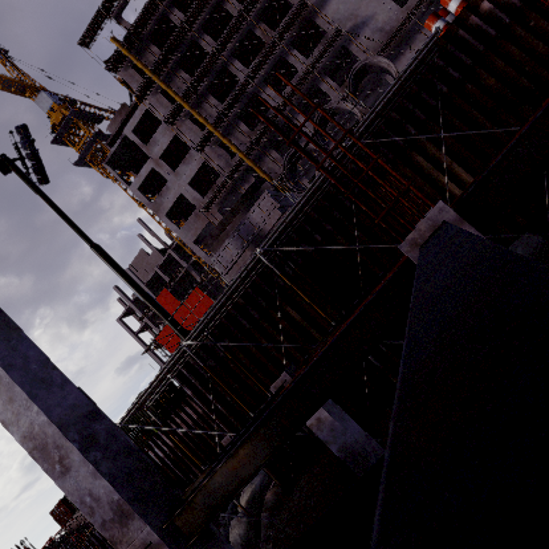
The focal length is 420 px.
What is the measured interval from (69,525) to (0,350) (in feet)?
173

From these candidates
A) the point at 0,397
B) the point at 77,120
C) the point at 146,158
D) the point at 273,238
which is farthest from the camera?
the point at 77,120

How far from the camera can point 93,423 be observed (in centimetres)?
605

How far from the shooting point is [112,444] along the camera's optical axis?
597 centimetres

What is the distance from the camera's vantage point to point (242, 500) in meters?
19.5

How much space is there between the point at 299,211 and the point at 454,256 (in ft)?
39.9

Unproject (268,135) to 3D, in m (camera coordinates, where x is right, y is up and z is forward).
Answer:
(-0.43, 12.78, 38.52)

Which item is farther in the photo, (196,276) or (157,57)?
(196,276)

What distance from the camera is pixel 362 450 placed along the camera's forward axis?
31.8 ft

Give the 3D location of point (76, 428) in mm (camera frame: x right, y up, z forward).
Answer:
(-2448, -1920, 5841)

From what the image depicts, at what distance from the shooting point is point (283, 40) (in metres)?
36.6

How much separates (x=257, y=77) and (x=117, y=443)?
37651 millimetres

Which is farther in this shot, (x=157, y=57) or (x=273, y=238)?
(x=157, y=57)

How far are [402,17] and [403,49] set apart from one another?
260 cm

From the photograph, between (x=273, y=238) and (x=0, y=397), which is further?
(x=273, y=238)

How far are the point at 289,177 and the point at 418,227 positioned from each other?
11.3 meters

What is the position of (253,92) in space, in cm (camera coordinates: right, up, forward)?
(-178, 1679, 3842)

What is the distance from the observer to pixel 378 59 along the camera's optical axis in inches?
509

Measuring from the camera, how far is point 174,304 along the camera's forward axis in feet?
232

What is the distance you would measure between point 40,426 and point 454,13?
15.3 meters

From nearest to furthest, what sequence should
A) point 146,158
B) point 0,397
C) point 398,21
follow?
point 0,397
point 398,21
point 146,158

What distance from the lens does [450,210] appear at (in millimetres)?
3748

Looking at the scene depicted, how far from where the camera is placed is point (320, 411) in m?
9.91
